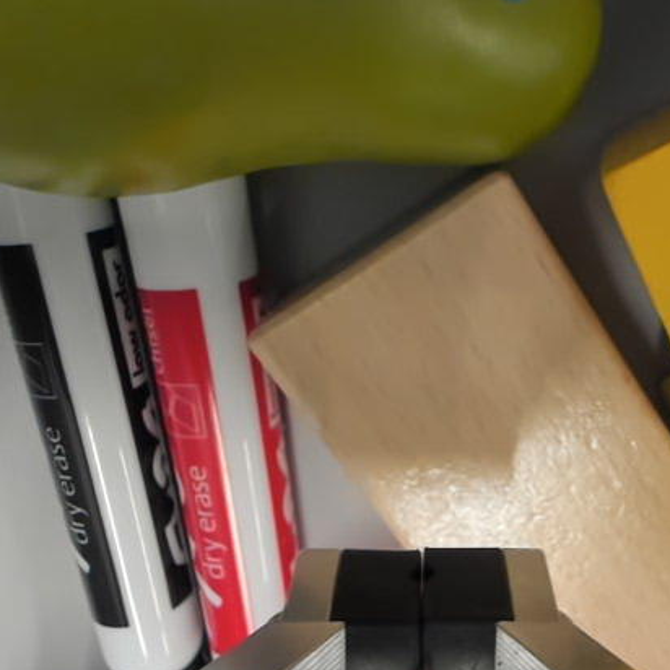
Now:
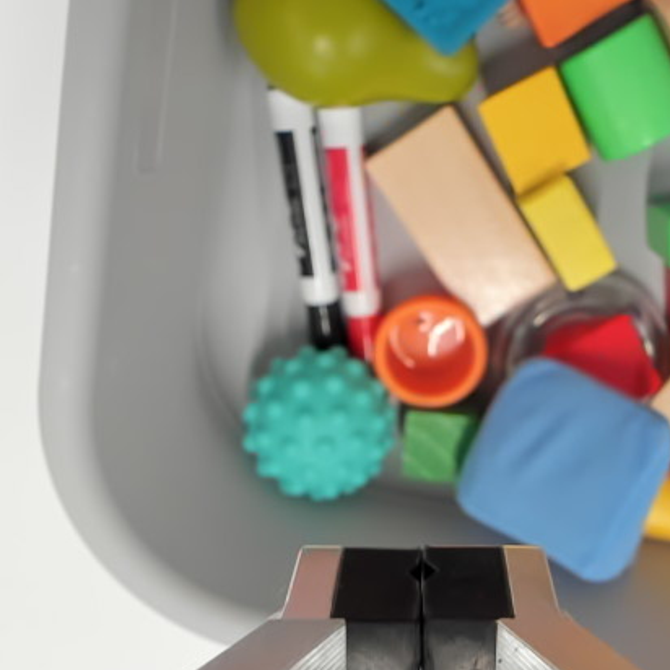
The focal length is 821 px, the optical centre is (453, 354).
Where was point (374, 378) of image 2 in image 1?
out of view
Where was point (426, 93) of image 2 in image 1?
[436, 137]
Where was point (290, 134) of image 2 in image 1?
[28, 252]
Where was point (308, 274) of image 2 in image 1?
[111, 617]
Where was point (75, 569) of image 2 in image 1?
out of view
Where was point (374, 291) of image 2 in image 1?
hidden
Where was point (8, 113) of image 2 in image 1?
out of view
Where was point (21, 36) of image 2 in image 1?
out of view
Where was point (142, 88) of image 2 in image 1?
out of view
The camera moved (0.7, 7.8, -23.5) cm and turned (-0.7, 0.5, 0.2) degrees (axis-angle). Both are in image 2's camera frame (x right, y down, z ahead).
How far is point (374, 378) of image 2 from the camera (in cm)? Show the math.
Same point in image 1: out of view, so can't triangulate
Depth ≈ 37.6 cm
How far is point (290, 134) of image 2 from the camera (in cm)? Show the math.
Same point in image 1: (28, 252)
Lens distortion: small
Corrected for the turn = (28, 252) rotated by (0.7, -0.5, -0.2) degrees = (18, 243)
Disparity in x = 18 - 290 = -272 px
Pixels from centre = 18 - 453 = -435 px
Depth = (focal length * move right - pixels from centre * move ahead) / disparity = (821 * 0.7 - (-435) * (-23.5)) / (-272) = (574.7 - 10222.5) / (-272) = -9647.8 / (-272) = 35.5 cm
